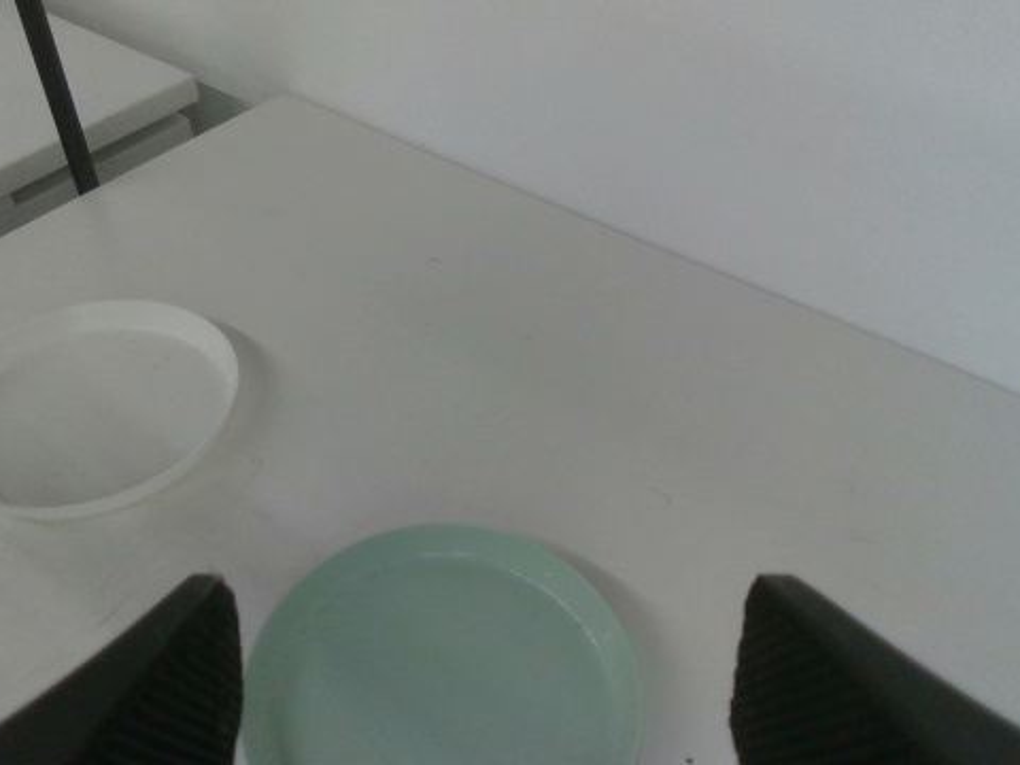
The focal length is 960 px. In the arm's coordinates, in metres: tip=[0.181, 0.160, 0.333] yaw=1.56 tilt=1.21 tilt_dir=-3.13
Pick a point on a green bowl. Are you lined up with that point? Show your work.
Green bowl: at (443, 651)
Where the gripper would land if it went straight down: below the image
Gap right in the image ~ -0.021 m
Gap up in the image ~ 0.207 m
Image right, in the arm's axes = (cos(yaw), sin(yaw)) = (cos(1.56), sin(1.56)) = (0.011, 1.000)
Image up, in the arm's axes = (-sin(yaw), cos(yaw)) = (-1.000, 0.011)
Move = gap right * image right + gap up * image up = -0.021 * (0.011, 1.000) + 0.207 * (-1.000, 0.011) = (-0.207, -0.019) m
Goal = tip + move = (0.181, 0.160) + (-0.207, -0.019) = (-0.026, 0.141) m
Distance to move = sqrt((-0.207)**2 + (-0.019)**2) = 0.208 m
Lined up (within 0.02 m)? 0.208 >= 0.02, so no
